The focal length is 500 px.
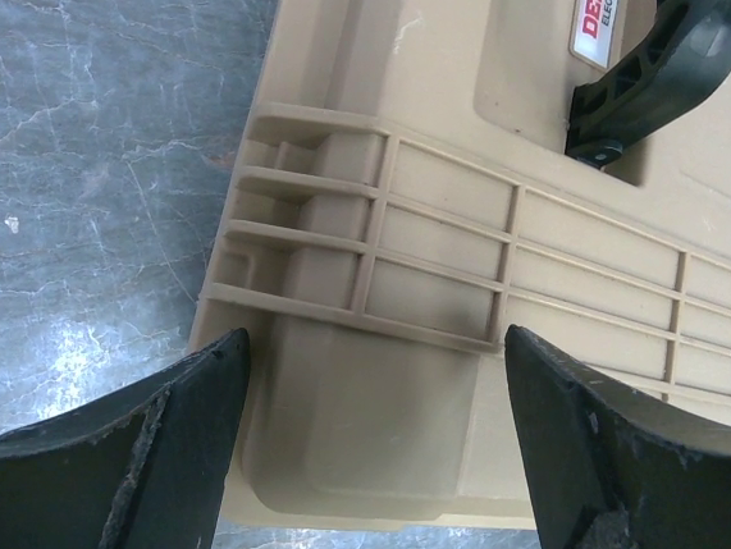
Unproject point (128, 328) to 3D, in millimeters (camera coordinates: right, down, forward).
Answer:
(-146, 33, 312)

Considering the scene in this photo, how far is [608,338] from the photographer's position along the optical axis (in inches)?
6.88

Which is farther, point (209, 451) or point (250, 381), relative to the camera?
point (250, 381)

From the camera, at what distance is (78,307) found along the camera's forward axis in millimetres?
302

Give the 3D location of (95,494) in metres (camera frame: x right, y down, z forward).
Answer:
(-0.038, 0.031, 0.071)

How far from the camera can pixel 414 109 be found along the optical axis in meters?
0.149

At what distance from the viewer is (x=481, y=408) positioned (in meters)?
0.155

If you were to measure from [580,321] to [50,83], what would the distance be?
32.1 centimetres

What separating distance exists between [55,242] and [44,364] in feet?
0.233

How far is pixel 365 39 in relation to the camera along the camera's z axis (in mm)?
155

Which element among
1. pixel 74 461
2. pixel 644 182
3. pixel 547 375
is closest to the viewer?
pixel 74 461

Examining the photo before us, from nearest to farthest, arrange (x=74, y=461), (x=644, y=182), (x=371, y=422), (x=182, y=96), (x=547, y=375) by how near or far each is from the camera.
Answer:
(x=74, y=461) < (x=547, y=375) < (x=371, y=422) < (x=644, y=182) < (x=182, y=96)

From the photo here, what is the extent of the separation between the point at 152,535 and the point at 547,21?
8.31 inches

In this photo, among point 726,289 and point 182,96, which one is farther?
point 182,96

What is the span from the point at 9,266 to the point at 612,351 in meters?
0.314

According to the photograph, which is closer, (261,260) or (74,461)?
(74,461)

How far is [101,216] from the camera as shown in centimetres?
30.9

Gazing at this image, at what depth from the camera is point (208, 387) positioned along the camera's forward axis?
4.59 inches

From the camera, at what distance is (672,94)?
150mm

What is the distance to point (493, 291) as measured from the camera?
155 mm

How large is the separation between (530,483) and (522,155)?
9.9 cm

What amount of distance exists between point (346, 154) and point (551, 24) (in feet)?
0.370

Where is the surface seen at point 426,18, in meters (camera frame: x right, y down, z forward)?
(0.019, -0.079, 0.154)
